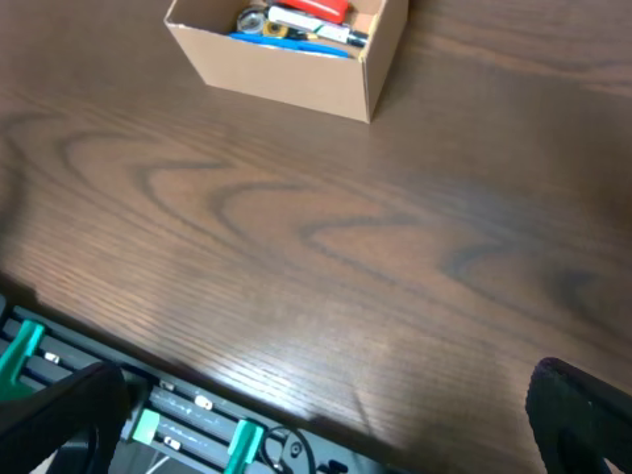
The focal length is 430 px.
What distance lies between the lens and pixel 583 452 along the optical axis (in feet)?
0.246

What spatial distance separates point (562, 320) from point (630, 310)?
55 millimetres

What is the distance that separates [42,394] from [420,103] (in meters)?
0.420

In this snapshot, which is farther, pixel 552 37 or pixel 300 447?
pixel 552 37

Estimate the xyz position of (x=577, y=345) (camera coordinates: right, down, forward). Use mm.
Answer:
(216, 90, 348)

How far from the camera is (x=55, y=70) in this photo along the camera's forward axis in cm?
51.9

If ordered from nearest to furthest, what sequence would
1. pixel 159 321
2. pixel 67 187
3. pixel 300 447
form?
pixel 300 447
pixel 159 321
pixel 67 187

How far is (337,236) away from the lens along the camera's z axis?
406mm

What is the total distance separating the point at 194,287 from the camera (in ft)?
1.362

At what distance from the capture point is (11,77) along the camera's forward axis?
52.7 centimetres

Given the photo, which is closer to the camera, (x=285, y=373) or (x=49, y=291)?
(x=285, y=373)

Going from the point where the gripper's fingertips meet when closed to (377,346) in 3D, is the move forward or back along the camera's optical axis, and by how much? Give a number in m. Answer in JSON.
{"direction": "forward", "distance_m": 0.278}

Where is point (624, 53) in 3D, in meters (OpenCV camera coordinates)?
(0.303, -0.181, 0.410)

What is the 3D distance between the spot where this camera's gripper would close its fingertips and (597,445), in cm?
5.2

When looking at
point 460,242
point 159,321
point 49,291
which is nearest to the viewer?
point 460,242

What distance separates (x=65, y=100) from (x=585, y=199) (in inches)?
22.31

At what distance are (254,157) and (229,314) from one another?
0.161 metres

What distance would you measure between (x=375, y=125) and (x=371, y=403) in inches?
10.37

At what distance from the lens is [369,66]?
0.363 meters

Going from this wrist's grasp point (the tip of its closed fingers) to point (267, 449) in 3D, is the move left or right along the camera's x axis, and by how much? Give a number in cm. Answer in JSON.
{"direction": "left", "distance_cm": 4.0}

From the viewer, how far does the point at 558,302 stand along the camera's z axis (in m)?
0.359

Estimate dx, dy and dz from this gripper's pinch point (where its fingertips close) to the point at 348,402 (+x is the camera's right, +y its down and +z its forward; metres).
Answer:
(0.026, 0.107, 0.270)

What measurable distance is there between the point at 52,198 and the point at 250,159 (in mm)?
227

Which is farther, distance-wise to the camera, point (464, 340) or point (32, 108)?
point (32, 108)

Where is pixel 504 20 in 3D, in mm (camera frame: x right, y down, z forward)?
(198, -227, 440)

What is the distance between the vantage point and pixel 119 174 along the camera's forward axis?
46.3 cm

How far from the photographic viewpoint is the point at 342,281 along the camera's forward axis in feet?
1.290
